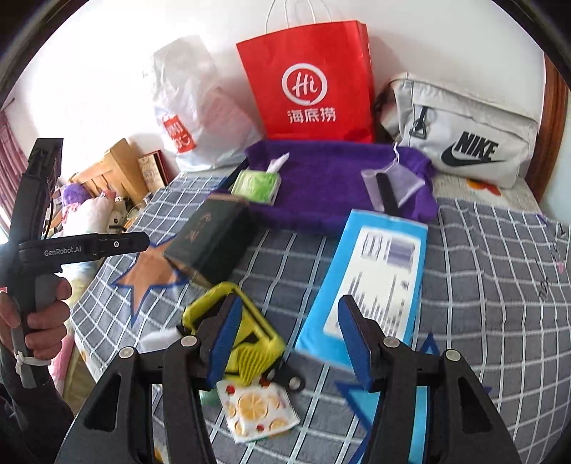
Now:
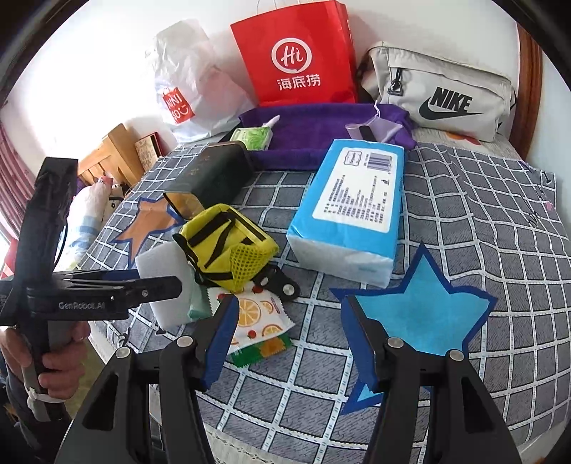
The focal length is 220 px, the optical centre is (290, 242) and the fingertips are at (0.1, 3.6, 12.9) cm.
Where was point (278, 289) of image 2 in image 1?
[285, 382]
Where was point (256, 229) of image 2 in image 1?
[263, 323]
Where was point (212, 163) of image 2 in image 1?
[213, 226]
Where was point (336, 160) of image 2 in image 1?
[353, 249]
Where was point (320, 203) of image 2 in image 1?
[332, 313]
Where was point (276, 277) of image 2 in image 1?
[283, 370]
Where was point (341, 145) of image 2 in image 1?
[359, 221]
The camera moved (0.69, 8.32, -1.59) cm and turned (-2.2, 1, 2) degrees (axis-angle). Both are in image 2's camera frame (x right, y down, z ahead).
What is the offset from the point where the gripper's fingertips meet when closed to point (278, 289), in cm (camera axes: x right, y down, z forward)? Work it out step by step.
Same point in image 1: (285, 382)
Lens distortion: too large to triangulate
Depth ~ 19.9 cm
Right of the camera = (x - centre x) * depth / focal length = (278 - 290) * 19.9 / 220 = -1.1 cm
Down from the camera = (y - centre y) * depth / focal length = (289 - 242) * 19.9 / 220 = 4.3 cm
From the fingertips = (right, down, depth) - fingertips = (-1.1, 4.3, 19.9) - (0.1, 3.6, 12.9) = (-1.2, 0.7, 7.0) cm
Is that point where the fingertips would close? no
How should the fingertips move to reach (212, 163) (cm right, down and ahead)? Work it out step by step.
Same point in image 1: (213, 226)
Lens distortion: too large to triangulate
Depth ~ 27.4 cm
Right of the camera ~ -10.7 cm
Down from the camera ~ -10.9 cm
From the fingertips = (right, down, depth) - fingertips = (-10.7, -10.9, 27.4) - (0.1, 3.6, 12.9) = (-10.8, -14.5, 14.5) cm
Is that point where the fingertips would close? no
